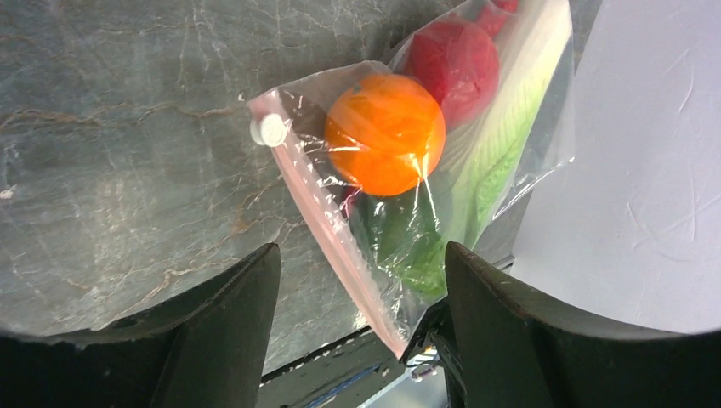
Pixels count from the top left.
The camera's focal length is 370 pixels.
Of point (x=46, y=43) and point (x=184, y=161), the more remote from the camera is point (x=184, y=161).
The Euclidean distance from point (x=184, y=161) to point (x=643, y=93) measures 729 millimeters.
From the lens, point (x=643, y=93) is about 618 millimeters away.
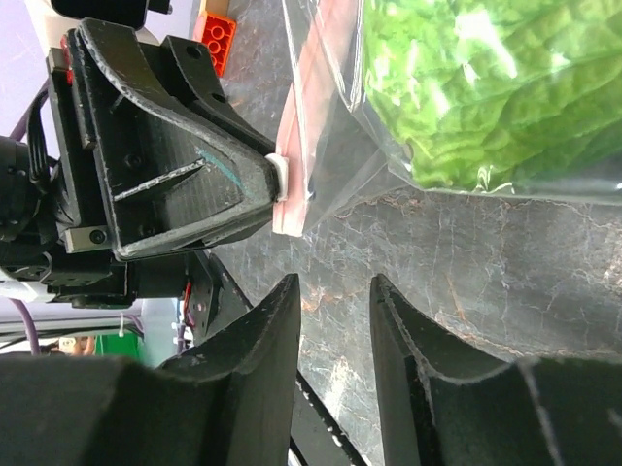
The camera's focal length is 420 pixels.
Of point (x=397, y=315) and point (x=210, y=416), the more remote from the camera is point (x=397, y=315).
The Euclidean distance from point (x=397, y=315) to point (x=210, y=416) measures 61 millimeters.
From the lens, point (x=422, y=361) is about 72 millimeters away.
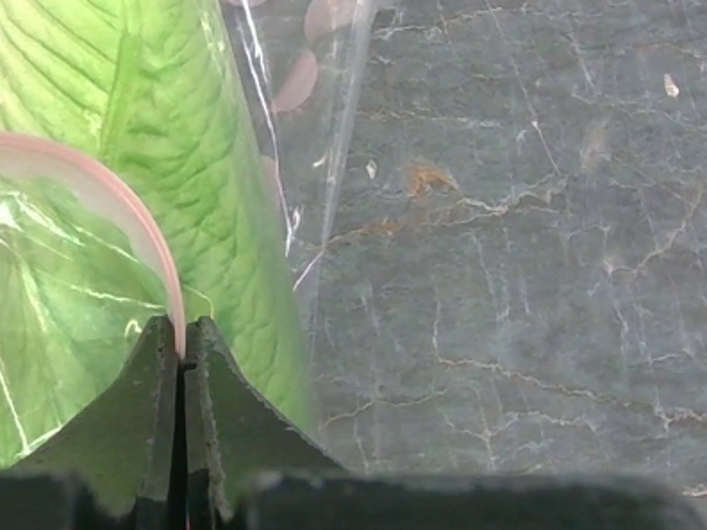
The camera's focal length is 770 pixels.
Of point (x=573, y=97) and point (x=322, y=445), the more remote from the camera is point (x=573, y=97).
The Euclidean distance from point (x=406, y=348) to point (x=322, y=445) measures 44 millimeters.
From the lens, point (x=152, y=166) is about 166 millimeters away.
